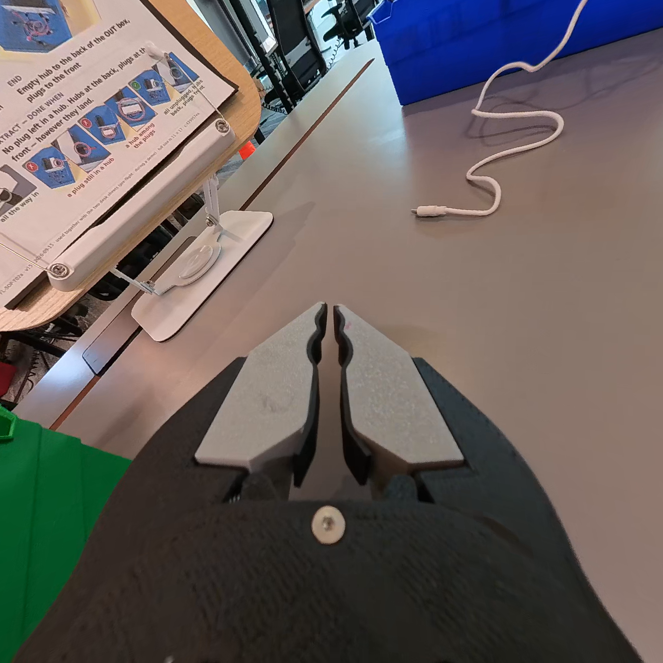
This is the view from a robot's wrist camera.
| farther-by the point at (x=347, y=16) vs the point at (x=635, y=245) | 105.8 in |
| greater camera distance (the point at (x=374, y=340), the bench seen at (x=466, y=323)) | The bench seen at (x=466, y=323) |
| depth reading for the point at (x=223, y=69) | 11.1 in |
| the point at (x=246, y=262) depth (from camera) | 13.9 in |
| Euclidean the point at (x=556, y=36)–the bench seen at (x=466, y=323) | 13.0 in |
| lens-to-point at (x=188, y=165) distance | 10.0 in |
